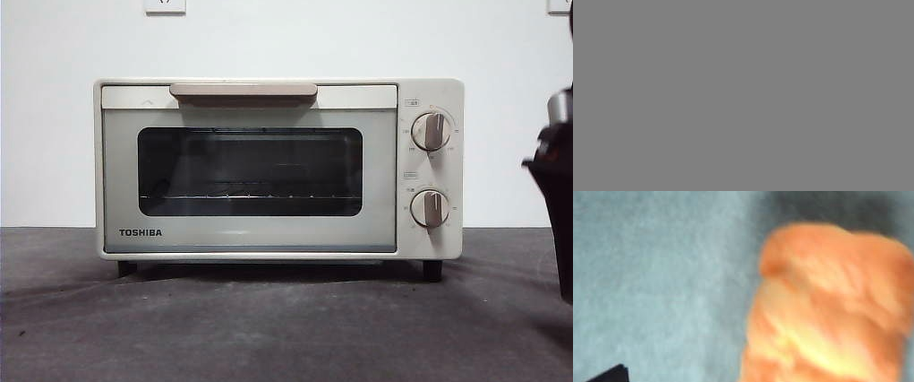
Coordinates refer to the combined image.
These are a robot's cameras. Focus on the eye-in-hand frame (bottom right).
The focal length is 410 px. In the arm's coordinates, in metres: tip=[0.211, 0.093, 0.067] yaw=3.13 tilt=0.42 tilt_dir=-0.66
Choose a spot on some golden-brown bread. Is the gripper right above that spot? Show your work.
Golden-brown bread: pixel (830, 362)
Spot straight below the gripper: (787, 369)
Error right in the picture ≈ 0.014 m
Error up in the picture ≈ 0.003 m
Picture right, in the arm's axes = (cos(yaw), sin(yaw)) = (cos(3.13), sin(3.13)) = (-1.000, 0.012)
Picture up, in the arm's axes = (-sin(yaw), cos(yaw)) = (-0.012, -1.000)
Move = error right · picture right + error up · picture up = 0.014 · (-1.000, 0.012) + 0.003 · (-0.012, -1.000) = (-0.014, -0.003) m
New position = tip + move = (0.211, 0.093) + (-0.014, -0.003) = (0.197, 0.090) m
Distance to move = √((-0.014)² + (-0.003)²) = 0.014 m
Lined up (within 0.02 m)? 0.014 < 0.02, so yes
